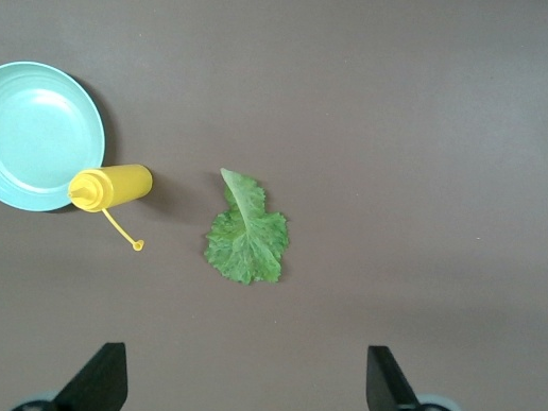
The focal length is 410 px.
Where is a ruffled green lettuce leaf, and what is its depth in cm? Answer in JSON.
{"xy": [247, 236], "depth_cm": 56.6}
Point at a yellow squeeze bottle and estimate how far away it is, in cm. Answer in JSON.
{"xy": [110, 186], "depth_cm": 44.5}
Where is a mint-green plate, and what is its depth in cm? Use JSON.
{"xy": [31, 135], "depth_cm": 56.6}
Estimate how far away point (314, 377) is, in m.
0.617
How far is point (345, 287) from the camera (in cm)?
59.4
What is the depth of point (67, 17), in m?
0.548
